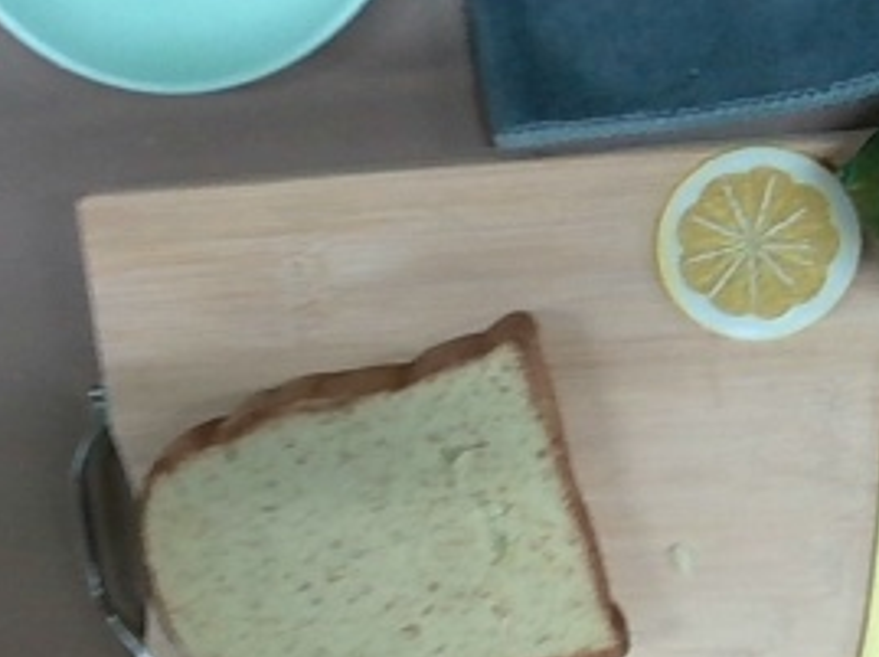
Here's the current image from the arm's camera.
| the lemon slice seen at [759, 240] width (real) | 6 cm |
